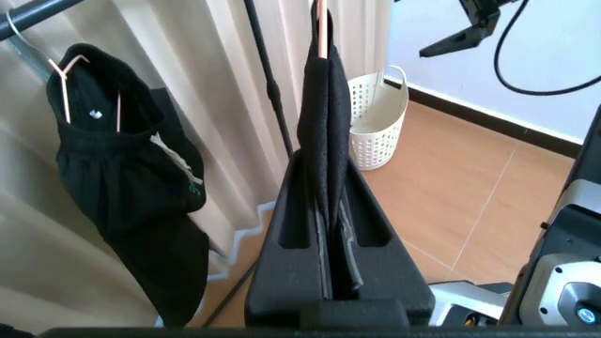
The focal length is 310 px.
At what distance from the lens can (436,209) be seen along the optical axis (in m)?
1.41

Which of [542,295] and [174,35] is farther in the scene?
[174,35]

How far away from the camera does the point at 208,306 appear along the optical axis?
133.8 cm

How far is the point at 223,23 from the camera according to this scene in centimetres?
83.3

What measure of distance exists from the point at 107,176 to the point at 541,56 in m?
1.60

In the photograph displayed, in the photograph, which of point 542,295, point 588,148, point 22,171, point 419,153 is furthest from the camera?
point 419,153

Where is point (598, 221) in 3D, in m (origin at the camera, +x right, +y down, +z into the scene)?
(0.412, 0.070, 0.413)

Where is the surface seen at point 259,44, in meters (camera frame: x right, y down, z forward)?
(-0.090, -0.298, 0.723)

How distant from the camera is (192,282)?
60.9 cm

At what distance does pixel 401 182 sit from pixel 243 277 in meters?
0.89

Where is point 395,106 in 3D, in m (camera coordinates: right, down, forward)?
(0.500, -0.322, 1.547)

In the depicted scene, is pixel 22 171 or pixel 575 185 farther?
pixel 22 171

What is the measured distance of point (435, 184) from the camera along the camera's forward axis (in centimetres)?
148.8

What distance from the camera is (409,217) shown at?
140.4cm

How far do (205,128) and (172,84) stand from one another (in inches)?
8.08

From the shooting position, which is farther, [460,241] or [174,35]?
[460,241]

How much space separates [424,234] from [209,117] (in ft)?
3.37

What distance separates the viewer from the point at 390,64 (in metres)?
1.78

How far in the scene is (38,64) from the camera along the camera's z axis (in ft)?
1.83

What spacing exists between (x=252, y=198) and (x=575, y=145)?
1533 millimetres

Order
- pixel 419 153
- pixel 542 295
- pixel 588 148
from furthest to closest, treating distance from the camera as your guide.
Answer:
pixel 419 153 > pixel 588 148 > pixel 542 295

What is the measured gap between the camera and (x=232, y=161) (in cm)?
122.9

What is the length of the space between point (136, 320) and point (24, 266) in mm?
531
